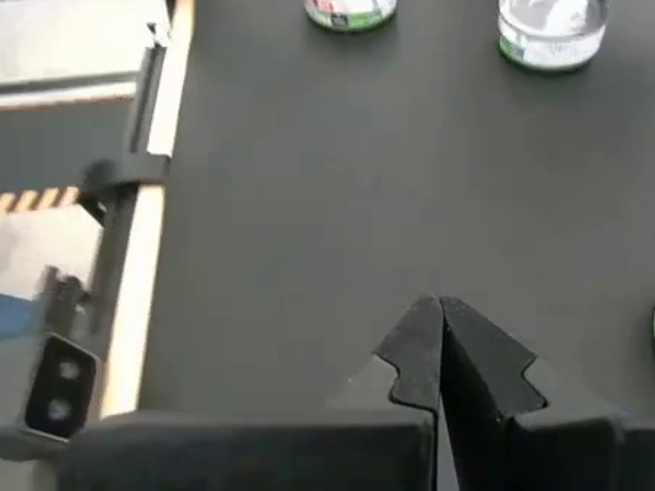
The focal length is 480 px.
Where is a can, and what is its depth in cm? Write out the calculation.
Pixel: (551, 15)
Edge pixels: (499, 23), (604, 23)
Span in the image = 604 − 499 = 105 px
Actual span ≈ 8.2 cm
Distance from the camera = focal length × actual span / span in the image = 480 × 8.2 / 105 = 37.5 cm
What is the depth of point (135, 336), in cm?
25.3
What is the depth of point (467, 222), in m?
0.29
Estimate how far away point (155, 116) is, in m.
0.35
